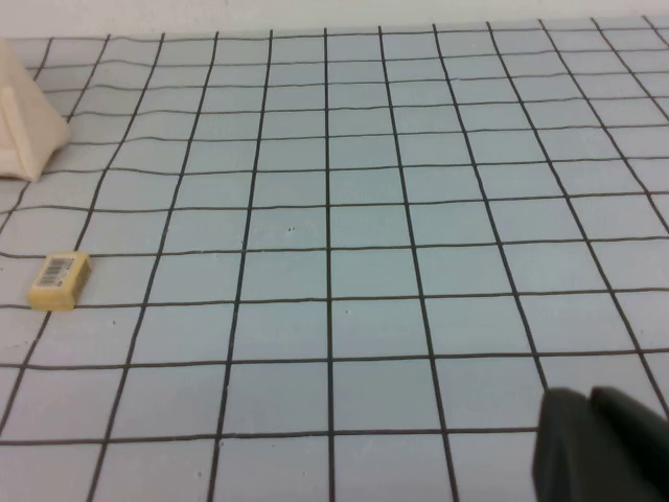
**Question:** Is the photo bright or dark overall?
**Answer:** Bright and evenly lit.

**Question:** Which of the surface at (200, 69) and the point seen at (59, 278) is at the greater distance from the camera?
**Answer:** The surface at (200, 69) is the farther one.

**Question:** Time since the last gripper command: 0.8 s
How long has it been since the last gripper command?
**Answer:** It has been 0.8 s since the last gripper command.

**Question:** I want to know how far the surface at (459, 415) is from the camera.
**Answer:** Approximately 11in.

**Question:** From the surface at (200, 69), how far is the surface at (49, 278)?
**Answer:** ~10in

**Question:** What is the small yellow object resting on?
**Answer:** It is resting on a pale surface marked with a grid of dark lines.

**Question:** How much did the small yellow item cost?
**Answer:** The photo doesn't show a price, so I can't tell how much it cost.

